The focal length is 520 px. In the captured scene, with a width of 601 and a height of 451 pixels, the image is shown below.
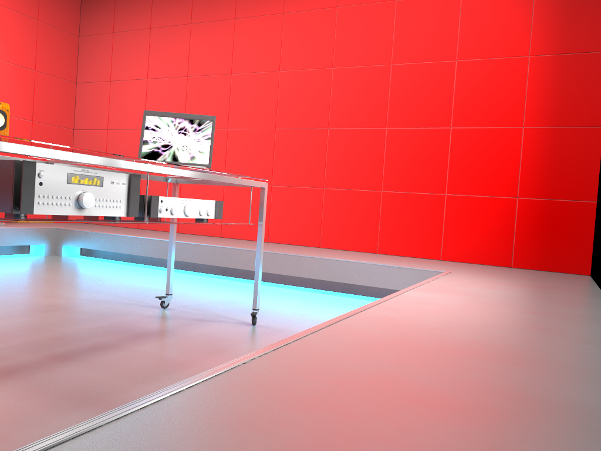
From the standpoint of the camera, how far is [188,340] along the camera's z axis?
82.6 inches

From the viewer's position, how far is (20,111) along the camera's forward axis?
16.6ft

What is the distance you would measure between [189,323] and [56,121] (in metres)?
3.98

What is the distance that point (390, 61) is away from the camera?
4108mm

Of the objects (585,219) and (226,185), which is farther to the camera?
(585,219)

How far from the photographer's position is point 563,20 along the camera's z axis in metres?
3.58

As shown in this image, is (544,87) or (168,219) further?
(544,87)

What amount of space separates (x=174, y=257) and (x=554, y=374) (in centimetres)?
200

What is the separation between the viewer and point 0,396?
4.61 feet

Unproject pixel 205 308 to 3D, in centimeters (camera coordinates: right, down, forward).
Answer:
(-51, 44, 278)

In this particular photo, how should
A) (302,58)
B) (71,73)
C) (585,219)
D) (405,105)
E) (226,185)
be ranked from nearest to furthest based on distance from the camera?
(226,185) → (585,219) → (405,105) → (302,58) → (71,73)

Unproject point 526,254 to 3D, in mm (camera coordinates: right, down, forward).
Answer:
(1596, 205, 3671)

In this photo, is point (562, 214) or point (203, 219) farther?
point (562, 214)

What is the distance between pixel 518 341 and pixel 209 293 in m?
2.18

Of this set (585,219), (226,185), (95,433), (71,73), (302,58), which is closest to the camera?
(95,433)

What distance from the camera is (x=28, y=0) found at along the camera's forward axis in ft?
16.6

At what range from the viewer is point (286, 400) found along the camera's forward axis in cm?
84

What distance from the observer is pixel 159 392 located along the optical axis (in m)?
0.83

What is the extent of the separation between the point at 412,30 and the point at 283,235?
6.41 ft

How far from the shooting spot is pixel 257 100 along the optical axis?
15.2 ft

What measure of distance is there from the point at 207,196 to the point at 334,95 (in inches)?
59.6

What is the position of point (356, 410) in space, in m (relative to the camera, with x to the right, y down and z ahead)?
(0.09, 0.29, 0.82)

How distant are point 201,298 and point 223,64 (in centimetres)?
259
